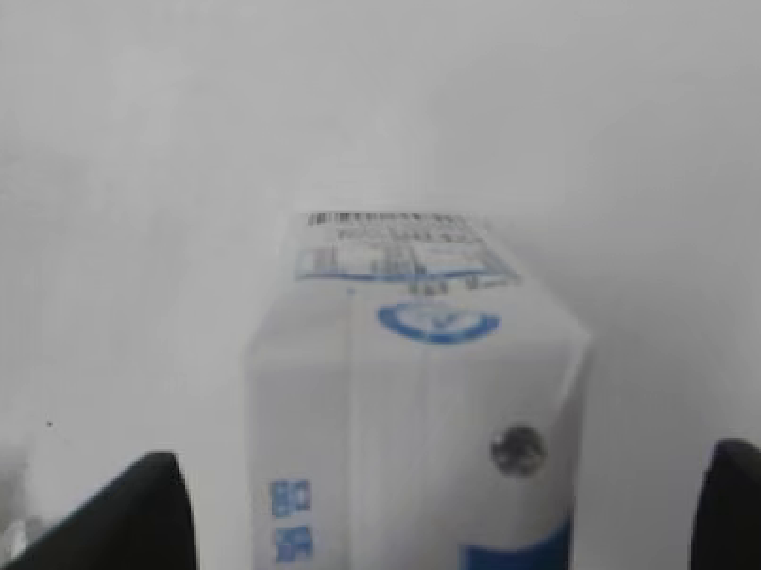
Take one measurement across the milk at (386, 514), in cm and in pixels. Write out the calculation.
Real size: about 3.5 cm
Edges: (253, 514), (574, 514)
Apparent size = 574 - 253 = 321 px
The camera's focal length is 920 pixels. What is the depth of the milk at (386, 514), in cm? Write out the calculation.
Depth = focal length * real size / apparent size = 920 * 3.5 / 321 = 10.0 cm
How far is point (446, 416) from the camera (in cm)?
9.5
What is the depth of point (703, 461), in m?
0.219
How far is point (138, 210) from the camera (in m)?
0.192
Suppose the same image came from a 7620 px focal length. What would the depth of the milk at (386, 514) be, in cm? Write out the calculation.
Depth = focal length * real size / apparent size = 7620 * 3.5 / 321 = 83.1 cm
